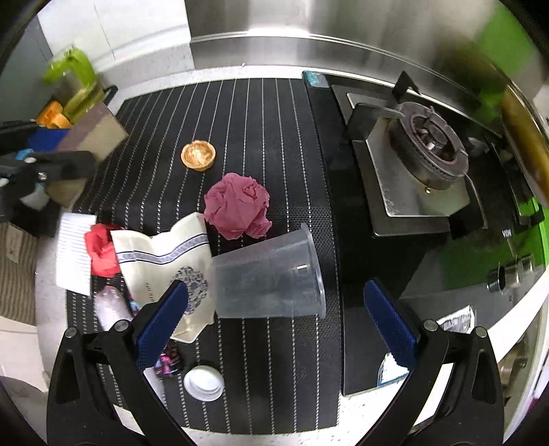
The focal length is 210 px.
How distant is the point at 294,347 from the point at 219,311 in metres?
0.07

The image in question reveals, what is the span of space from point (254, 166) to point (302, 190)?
0.175ft

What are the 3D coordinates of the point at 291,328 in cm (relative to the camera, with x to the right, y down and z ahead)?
(1.4, 8.5, 15.5)

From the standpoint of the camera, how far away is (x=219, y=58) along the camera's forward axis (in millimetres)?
258

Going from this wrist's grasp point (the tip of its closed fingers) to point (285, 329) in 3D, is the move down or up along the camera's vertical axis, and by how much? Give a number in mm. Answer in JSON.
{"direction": "down", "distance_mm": 50}

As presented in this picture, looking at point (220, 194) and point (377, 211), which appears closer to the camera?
point (220, 194)

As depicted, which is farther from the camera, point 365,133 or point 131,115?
point 131,115

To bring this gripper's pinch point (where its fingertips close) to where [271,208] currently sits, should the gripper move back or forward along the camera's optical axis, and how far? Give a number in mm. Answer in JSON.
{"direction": "forward", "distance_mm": 60}

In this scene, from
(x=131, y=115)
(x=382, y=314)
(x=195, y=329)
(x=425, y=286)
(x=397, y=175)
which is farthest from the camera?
(x=131, y=115)

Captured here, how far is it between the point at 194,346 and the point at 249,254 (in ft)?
0.33

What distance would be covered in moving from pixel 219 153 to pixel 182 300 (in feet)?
0.52

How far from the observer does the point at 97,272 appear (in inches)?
4.94

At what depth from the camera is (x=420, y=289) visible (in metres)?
0.16

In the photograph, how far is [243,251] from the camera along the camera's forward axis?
136 millimetres

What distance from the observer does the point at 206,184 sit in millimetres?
195

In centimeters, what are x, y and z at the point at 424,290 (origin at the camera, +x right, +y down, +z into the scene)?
(14.8, 6.7, 16.1)

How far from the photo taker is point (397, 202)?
0.19 metres

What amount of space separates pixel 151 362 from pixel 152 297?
7.6cm

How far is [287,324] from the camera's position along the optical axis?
0.16 metres

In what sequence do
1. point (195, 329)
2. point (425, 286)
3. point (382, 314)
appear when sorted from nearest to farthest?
1. point (382, 314)
2. point (195, 329)
3. point (425, 286)

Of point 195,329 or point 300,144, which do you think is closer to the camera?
point 195,329

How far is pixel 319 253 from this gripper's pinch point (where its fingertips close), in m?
0.06

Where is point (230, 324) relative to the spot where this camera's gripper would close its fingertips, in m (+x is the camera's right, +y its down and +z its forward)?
(-0.036, 0.046, 0.026)

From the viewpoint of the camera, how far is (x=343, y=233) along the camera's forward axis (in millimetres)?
181

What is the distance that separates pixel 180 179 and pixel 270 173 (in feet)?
0.30

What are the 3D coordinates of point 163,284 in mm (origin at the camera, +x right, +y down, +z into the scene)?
(-87, 49, 146)

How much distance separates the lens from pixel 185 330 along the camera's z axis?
5.01 inches
